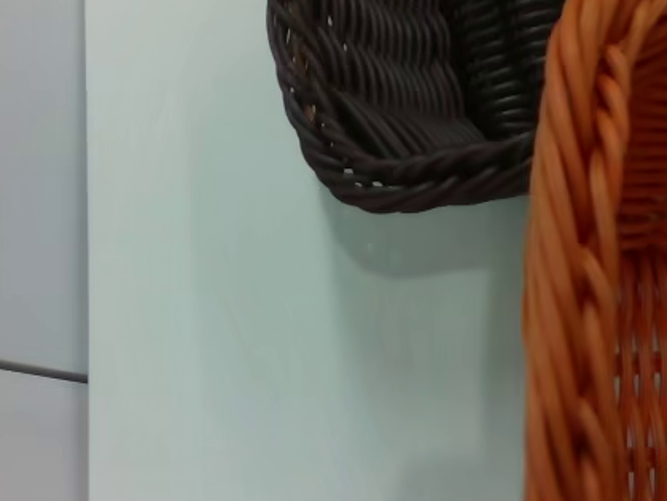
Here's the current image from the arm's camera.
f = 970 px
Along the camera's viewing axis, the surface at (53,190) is 45.7 centimetres out.
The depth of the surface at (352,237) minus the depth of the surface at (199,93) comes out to -5.8 centimetres.
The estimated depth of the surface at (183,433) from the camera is 40.4 centimetres.
